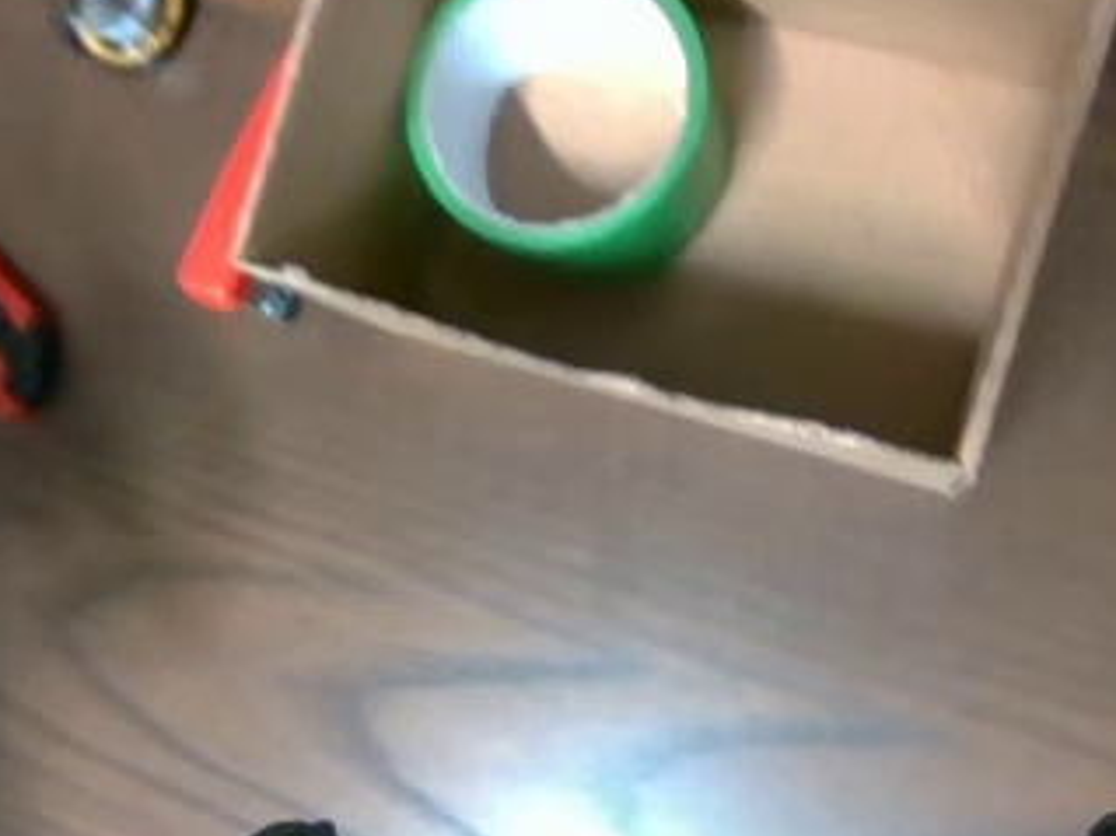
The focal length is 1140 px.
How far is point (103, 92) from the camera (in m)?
0.404
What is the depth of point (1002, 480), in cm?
34.7
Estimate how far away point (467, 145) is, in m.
0.357
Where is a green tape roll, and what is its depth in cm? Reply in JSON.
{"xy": [561, 15], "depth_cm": 34.6}
